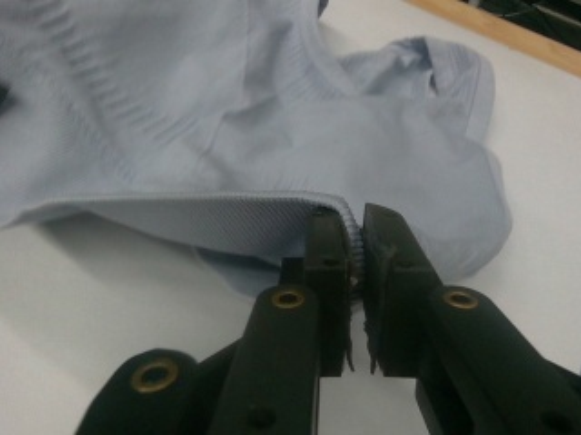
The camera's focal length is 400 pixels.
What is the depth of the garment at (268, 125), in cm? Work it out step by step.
Real span ~ 24.2 cm
Edge pixels: (11, 96), (487, 151)
Apparent span = sqrt((487 - 11)**2 + (151 - 96)**2) = 479 px
Distance from the camera = focal length * real span / apparent span = 400 * 24.2 / 479 = 20.2 cm
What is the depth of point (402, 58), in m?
0.28
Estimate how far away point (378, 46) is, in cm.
33.3
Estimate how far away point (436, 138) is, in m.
0.23
